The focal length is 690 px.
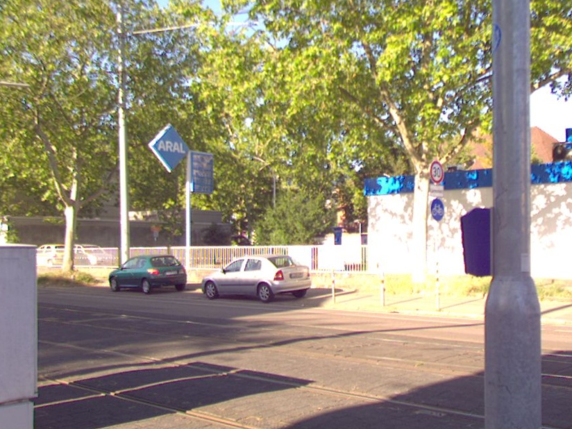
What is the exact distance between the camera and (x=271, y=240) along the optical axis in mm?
33196

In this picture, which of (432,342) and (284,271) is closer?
(432,342)

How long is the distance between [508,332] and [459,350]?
11.2ft

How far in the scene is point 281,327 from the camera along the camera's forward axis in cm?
1232

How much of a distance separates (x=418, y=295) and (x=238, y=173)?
39416 mm

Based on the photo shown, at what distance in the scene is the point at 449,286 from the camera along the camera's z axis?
66.0 feet

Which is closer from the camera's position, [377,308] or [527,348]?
[527,348]

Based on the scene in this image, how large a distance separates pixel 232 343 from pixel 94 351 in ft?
6.48

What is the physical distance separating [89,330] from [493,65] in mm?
11364

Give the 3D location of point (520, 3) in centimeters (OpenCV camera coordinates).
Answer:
(64, -56, 186)

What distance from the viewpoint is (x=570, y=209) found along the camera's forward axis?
22.8m

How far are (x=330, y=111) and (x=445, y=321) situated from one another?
29.5ft

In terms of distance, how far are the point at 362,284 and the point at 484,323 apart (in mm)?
9381

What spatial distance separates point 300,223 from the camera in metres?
31.3

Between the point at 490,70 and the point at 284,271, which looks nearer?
the point at 490,70

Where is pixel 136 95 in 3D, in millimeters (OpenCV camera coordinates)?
(-7477, -5841, 35797)

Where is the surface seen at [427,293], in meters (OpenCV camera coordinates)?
(4.29, 2.30, 20.55)

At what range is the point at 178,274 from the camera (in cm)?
2638

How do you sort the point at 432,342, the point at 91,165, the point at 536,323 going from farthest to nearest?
the point at 91,165 → the point at 536,323 → the point at 432,342

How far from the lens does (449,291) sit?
20012 mm

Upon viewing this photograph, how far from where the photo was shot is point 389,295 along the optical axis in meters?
21.3

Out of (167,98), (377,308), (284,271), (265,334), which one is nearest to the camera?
(265,334)

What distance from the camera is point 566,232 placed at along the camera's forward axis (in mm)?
22869
